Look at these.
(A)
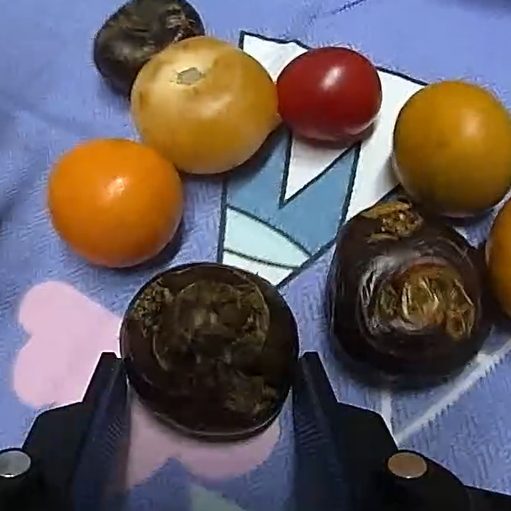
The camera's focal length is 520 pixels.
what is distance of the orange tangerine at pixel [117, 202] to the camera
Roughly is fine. 131 millimeters
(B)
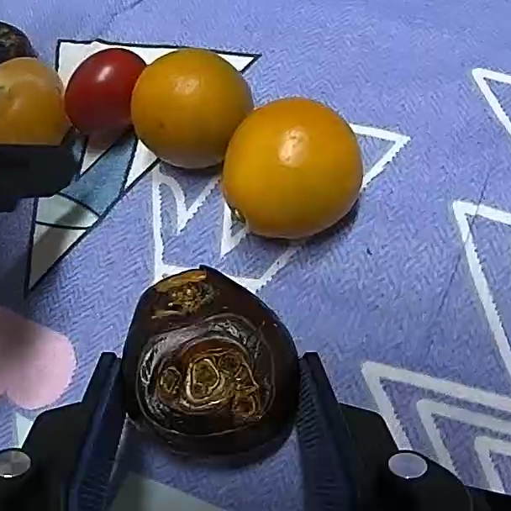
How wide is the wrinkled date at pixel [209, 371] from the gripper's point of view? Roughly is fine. 40 millimeters
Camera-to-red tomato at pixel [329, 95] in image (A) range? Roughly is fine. 138 millimeters
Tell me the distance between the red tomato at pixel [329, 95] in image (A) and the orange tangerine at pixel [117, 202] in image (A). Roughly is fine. 65 millimeters
